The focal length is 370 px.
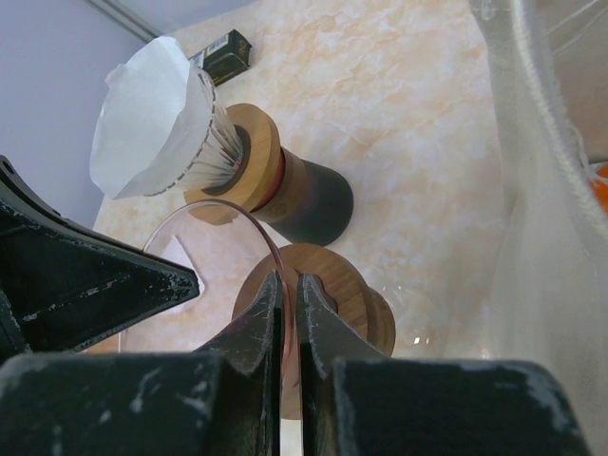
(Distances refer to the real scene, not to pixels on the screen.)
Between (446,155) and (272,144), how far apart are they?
15.5 cm

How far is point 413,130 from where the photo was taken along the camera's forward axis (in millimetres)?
348

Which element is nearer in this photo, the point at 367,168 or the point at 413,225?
the point at 413,225

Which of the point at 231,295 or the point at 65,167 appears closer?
the point at 231,295

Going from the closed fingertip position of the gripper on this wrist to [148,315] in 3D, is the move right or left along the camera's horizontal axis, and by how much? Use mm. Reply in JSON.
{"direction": "left", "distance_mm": 75}

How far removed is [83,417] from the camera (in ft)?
0.099

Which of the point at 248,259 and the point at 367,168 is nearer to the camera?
the point at 248,259

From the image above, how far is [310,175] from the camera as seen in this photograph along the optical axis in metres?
0.342

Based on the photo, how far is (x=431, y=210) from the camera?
32.1 cm

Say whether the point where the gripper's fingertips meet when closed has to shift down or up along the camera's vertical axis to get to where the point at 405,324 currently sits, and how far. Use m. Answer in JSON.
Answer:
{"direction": "down", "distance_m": 0.058}

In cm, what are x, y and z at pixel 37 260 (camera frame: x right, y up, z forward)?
(-11.8, -1.3, 16.3)

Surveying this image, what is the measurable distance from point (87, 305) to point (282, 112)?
345 millimetres

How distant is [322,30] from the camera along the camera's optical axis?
1.477 ft

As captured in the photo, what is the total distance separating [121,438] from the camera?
0.029 metres

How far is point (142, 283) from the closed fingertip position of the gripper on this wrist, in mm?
85

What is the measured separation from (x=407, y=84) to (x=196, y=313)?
297 millimetres

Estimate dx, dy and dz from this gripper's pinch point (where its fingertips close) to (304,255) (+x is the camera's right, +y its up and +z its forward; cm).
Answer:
(0.4, 0.7, 6.2)

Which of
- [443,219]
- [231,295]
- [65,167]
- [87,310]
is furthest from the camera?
[65,167]

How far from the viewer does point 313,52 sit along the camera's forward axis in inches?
17.77

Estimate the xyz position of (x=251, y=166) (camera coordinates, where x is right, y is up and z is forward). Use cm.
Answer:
(-3.9, 4.8, 28.0)

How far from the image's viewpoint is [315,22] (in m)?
0.461

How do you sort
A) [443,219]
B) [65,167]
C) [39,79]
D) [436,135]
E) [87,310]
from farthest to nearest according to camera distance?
[65,167]
[39,79]
[436,135]
[443,219]
[87,310]

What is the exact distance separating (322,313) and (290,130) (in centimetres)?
37.0

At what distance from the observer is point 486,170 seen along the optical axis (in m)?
0.302

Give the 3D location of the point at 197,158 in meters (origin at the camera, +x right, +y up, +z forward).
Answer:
(-0.072, 0.049, 0.250)

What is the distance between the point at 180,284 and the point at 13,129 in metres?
0.686

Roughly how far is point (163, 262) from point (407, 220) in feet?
0.716
